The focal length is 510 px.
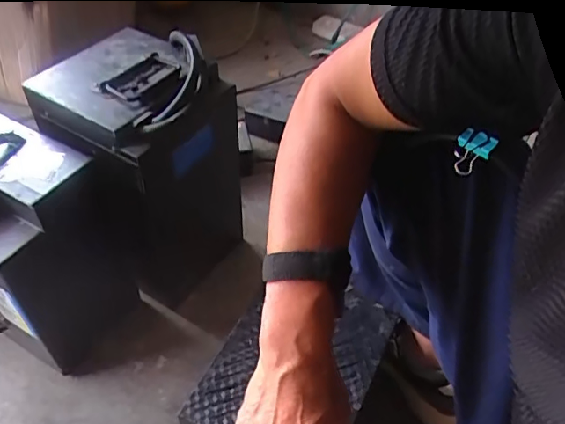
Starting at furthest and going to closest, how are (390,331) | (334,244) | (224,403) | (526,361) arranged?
(390,331), (224,403), (334,244), (526,361)

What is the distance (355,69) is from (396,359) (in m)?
0.431

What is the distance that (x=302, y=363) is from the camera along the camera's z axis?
1.284 feet

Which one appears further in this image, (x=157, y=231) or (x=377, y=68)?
(x=157, y=231)

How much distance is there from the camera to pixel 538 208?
303mm

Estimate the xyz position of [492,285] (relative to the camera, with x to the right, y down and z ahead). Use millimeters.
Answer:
(185, 65, 452)

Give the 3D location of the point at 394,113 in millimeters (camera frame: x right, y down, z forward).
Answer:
(83, -73, 380)

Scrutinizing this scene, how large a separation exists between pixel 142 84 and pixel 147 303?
34.4 cm

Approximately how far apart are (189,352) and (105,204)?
265 mm

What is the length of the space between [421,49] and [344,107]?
0.077 m

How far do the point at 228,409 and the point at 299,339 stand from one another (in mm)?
216

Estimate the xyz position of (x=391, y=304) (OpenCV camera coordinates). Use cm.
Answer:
(13.9, 11.9, 65.5)

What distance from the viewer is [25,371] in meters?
0.736

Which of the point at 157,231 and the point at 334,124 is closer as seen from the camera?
the point at 334,124

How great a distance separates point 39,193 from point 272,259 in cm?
31.1

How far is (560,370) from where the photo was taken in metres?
0.300

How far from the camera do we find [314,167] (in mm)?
407

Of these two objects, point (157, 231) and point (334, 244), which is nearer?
point (334, 244)

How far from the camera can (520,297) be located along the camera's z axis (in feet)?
1.154

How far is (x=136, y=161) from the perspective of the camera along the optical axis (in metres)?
0.602

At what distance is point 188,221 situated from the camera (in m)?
0.776

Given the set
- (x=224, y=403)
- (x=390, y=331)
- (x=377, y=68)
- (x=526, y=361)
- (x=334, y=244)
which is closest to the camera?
(x=526, y=361)

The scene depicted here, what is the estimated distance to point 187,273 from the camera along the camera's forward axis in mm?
820
